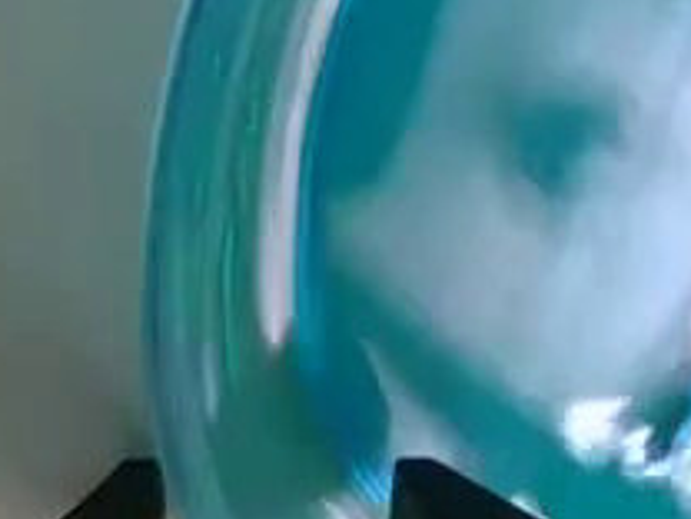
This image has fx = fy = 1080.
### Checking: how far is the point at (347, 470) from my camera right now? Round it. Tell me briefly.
It's 0.12 meters away.

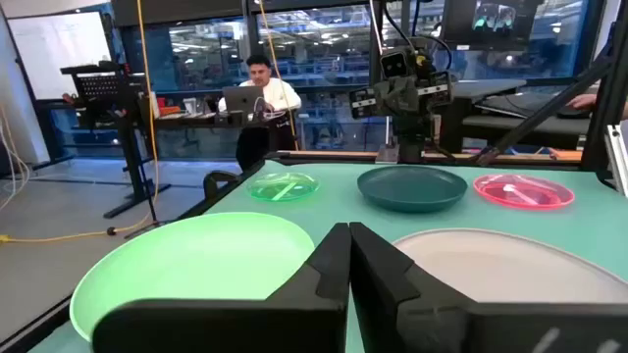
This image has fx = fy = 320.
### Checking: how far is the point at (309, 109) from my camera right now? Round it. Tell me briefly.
It's 3.48 meters away.

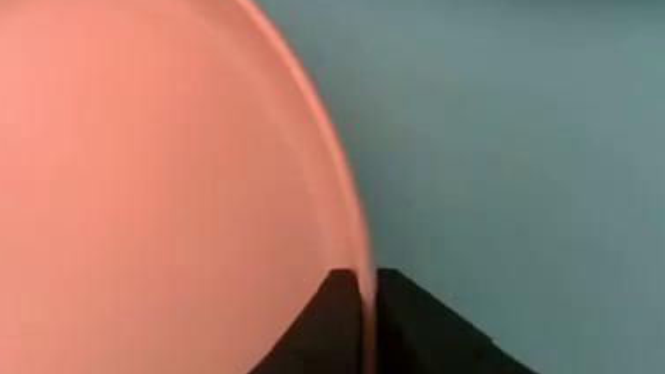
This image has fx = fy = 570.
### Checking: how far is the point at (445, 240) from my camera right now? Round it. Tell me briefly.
It's 0.13 meters away.

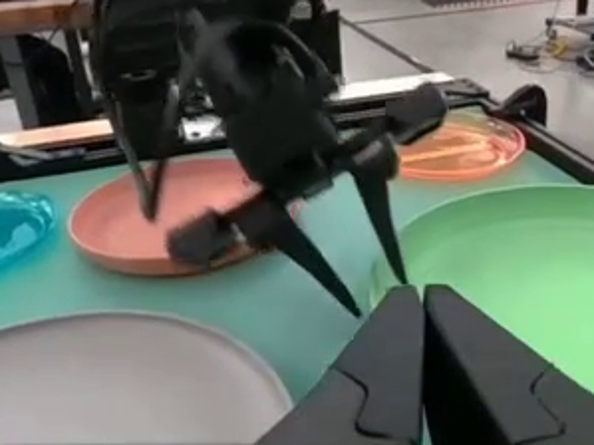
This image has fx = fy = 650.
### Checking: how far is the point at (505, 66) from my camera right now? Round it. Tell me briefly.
It's 3.73 meters away.

